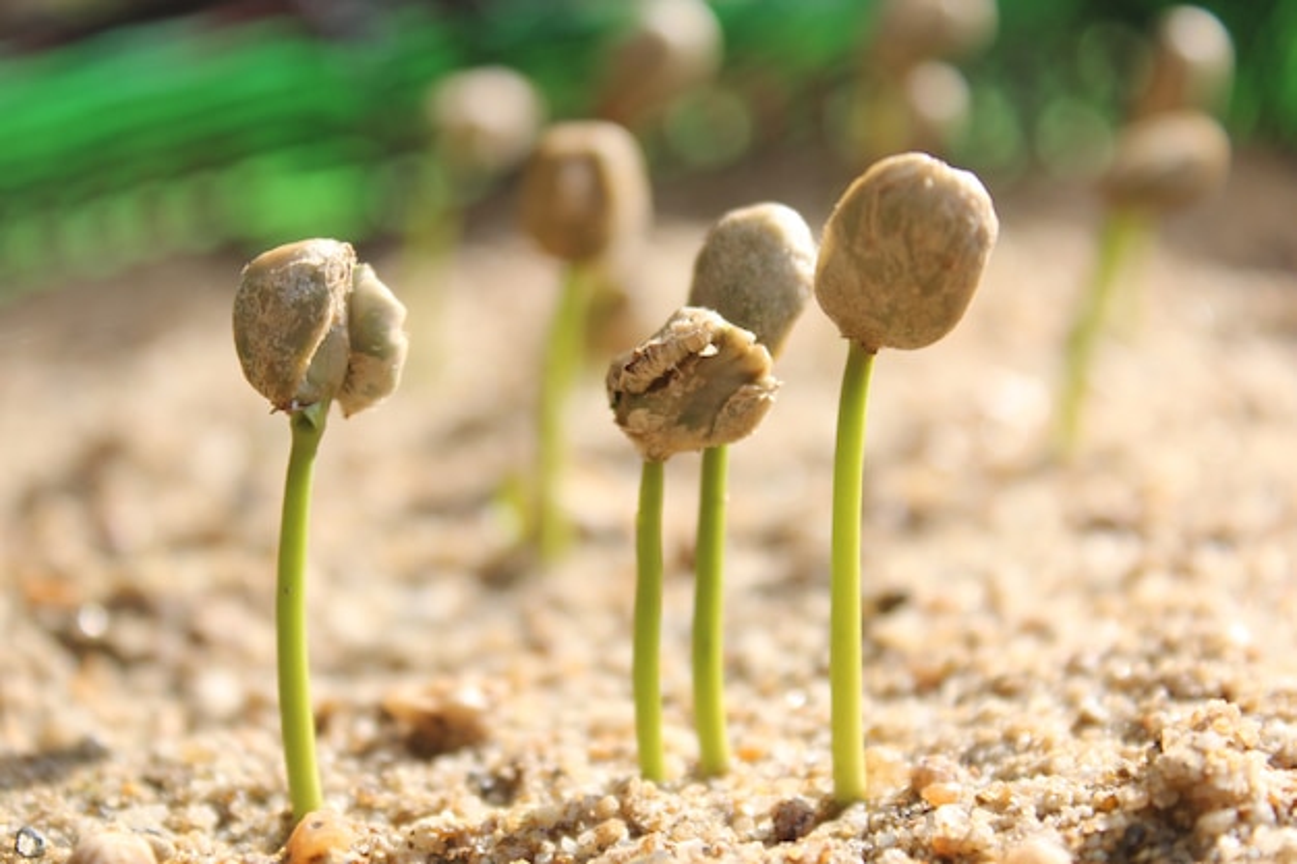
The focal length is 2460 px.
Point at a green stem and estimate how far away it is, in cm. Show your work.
Position in the image: (846, 583)
Edge pixels: (846, 802), (854, 342)
Size in pixels = √((854 - 846)² + (802 - 342)²) = 460 px
Physical size ≈ 2.9 cm
Distance from the camera = focal length · physical size / size in pixels = 2460 · 2.9 / 460 = 15.5 cm
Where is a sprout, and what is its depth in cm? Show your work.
Position in the image: (883, 303)
Edge pixels: (840, 800), (920, 154)
Size in pixels = √((920 - 840)² + (800 - 154)²) = 651 px
Physical size ≈ 3.8 cm
Distance from the camera = focal length · physical size / size in pixels = 2460 · 3.8 / 651 = 14.4 cm
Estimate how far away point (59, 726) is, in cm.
18.6
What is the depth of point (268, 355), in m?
0.15
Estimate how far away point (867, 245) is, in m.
0.14
